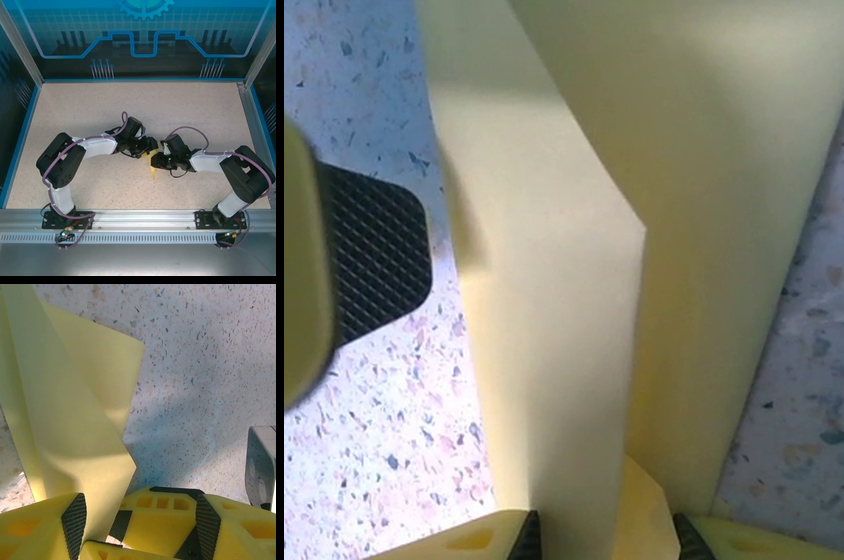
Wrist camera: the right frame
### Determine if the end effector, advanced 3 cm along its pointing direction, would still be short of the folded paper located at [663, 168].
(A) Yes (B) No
B

